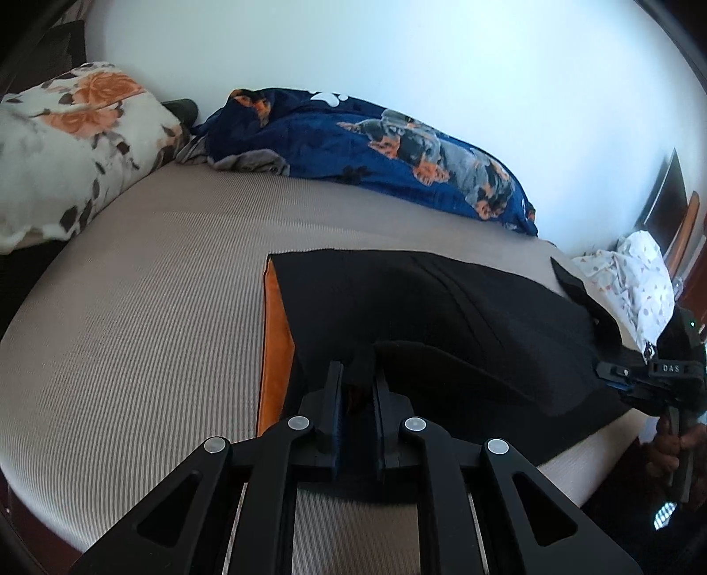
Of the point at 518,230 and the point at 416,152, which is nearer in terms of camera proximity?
the point at 416,152

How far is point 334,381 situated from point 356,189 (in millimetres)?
444

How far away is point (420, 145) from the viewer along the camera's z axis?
467 millimetres

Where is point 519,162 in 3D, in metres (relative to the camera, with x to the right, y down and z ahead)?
(0.501, -0.415, 0.638)

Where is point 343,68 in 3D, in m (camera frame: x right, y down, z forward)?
(-0.023, -0.507, 0.437)

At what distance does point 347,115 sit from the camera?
0.452 m

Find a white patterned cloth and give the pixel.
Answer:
[636, 274]

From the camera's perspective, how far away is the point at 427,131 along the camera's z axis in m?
0.507

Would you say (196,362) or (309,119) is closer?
(196,362)

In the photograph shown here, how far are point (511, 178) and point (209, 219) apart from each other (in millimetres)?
681

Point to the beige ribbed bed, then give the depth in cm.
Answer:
(155, 310), 16.7 cm

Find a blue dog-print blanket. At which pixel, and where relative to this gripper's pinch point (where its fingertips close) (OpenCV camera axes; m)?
(376, 151), offset (0.040, -0.303, 0.308)

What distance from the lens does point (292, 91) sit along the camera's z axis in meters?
0.432

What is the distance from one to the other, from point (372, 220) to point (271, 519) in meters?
0.382

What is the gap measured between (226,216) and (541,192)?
0.936 meters

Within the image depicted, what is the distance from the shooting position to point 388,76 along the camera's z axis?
1.509ft

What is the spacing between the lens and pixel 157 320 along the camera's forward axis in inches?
6.37

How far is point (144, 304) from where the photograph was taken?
0.166m

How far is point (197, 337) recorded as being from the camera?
165mm

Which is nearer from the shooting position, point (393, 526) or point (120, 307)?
point (393, 526)
